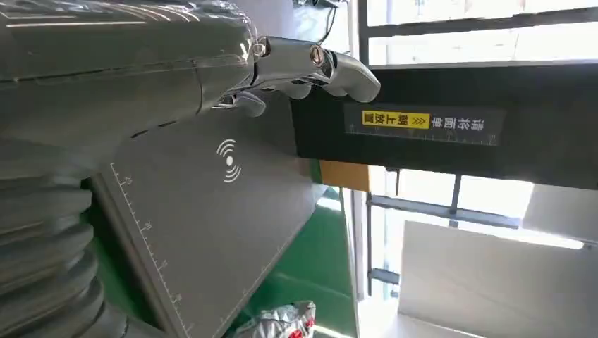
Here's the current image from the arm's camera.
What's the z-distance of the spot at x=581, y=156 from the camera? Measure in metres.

0.348

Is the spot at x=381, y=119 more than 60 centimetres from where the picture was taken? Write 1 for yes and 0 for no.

0

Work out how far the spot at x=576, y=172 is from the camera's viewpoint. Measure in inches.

14.0

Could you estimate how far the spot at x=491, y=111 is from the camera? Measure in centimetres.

37.1

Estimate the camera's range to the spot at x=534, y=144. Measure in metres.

0.364

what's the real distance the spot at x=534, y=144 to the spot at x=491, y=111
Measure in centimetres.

6.4

